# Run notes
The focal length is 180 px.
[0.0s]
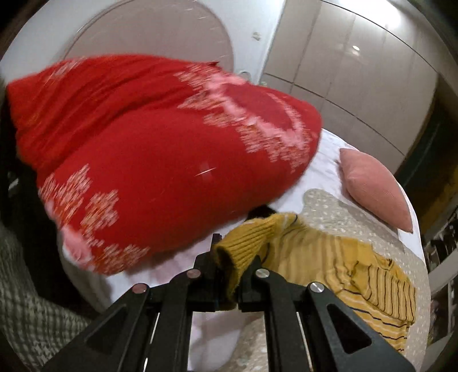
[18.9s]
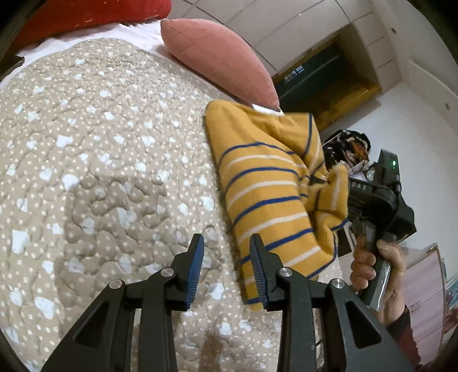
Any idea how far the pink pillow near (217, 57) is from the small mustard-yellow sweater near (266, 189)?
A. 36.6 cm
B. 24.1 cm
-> A. 36.6 cm
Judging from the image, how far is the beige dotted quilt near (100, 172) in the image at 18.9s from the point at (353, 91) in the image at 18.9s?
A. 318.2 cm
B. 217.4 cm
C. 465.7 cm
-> A. 318.2 cm
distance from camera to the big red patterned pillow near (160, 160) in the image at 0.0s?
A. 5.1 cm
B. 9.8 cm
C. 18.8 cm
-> C. 18.8 cm
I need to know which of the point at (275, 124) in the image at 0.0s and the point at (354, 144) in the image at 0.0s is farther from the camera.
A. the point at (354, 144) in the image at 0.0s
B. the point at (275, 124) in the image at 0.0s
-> A. the point at (354, 144) in the image at 0.0s
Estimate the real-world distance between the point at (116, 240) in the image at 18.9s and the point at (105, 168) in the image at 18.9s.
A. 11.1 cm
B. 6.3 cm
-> B. 6.3 cm
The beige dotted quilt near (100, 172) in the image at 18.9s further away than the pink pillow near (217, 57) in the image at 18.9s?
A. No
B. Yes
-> A. No
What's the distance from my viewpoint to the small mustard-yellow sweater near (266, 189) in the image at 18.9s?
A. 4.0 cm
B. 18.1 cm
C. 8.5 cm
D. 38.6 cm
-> B. 18.1 cm
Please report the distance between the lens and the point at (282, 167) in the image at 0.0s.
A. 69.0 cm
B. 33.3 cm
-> B. 33.3 cm
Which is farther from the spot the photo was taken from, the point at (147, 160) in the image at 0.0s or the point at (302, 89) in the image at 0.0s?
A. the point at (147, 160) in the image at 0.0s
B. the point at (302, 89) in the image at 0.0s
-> B. the point at (302, 89) in the image at 0.0s
